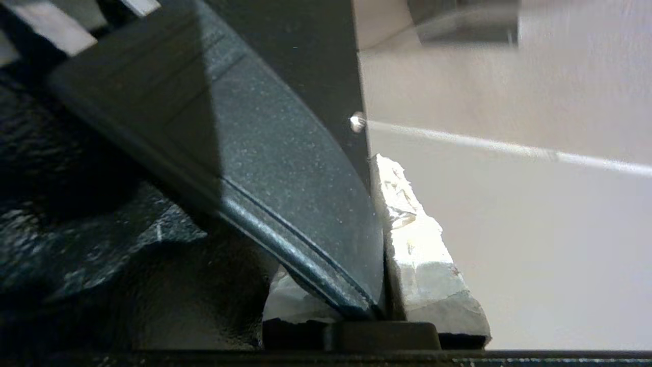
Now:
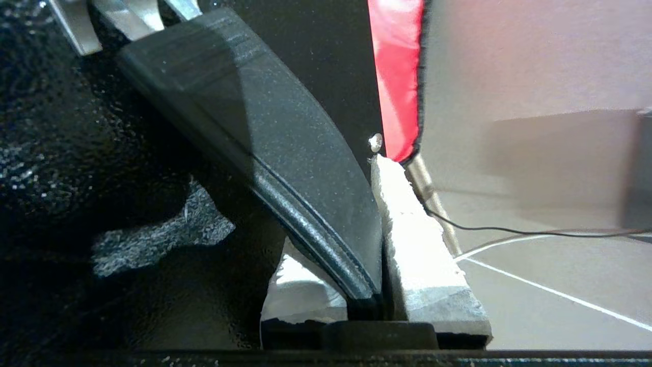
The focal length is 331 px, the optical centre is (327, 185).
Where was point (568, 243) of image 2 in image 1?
[380, 69]
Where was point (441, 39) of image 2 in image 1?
out of view
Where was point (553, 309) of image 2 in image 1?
[397, 146]
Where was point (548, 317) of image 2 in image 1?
[393, 154]
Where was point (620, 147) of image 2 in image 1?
out of view
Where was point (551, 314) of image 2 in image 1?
[395, 150]
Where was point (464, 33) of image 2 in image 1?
out of view
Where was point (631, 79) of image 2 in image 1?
out of view
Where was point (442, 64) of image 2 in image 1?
out of view
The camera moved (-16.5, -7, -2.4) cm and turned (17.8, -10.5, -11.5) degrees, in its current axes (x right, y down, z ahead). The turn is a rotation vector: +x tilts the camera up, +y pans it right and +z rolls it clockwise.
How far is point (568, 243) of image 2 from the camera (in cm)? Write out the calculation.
Same point in image 1: (380, 69)
Lens distortion: small
Corrected for the turn = (380, 69) rotated by (-17.8, 10.5, 11.5) degrees = (452, 192)
Disparity in x = 452 - 568 = -116 px
Pixels from centre = 452 - 327 = 125 px
Depth = (focal length * move right - pixels from centre * move ahead) / disparity = (331 * (-16.5) - 125 * (-2.4)) / (-116) = (-5461.5 - (-300)) / (-116) = -5161.5 / (-116) = 44.5 cm
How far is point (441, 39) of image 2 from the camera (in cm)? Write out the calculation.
Same point in image 1: out of view, so can't triangulate
Depth ≈ 31.3 cm
